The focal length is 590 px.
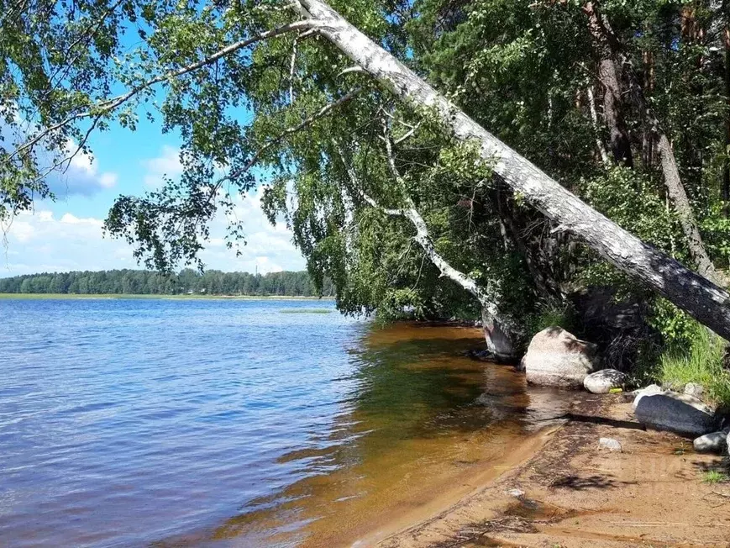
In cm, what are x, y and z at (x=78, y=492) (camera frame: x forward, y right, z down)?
(720, -339, 260)

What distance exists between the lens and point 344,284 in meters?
22.6

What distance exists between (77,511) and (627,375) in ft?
32.5

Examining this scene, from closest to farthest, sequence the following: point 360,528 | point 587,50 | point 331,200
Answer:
point 360,528 < point 587,50 < point 331,200

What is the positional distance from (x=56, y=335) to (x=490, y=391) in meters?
27.2

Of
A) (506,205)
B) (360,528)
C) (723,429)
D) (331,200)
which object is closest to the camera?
(360,528)

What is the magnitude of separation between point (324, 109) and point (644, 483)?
235 inches

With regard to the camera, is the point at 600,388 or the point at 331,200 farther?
the point at 331,200

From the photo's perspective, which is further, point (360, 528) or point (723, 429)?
point (723, 429)

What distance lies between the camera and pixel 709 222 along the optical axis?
8.26 metres

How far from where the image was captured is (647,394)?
847cm

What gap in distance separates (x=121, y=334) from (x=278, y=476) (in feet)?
94.4

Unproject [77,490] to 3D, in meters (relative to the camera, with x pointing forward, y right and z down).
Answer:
(7.29, -3.45, 2.60)

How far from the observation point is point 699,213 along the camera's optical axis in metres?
9.65

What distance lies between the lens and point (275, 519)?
19.7 ft

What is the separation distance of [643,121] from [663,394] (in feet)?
16.0

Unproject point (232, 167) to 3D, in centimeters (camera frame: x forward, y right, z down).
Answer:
(870, -192, -154)

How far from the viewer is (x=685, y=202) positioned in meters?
9.11

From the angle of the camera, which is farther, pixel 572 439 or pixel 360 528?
pixel 572 439

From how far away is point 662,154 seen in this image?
31.7 ft

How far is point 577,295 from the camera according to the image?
54.6ft

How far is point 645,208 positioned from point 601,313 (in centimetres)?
590

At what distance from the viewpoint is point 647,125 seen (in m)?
10.2
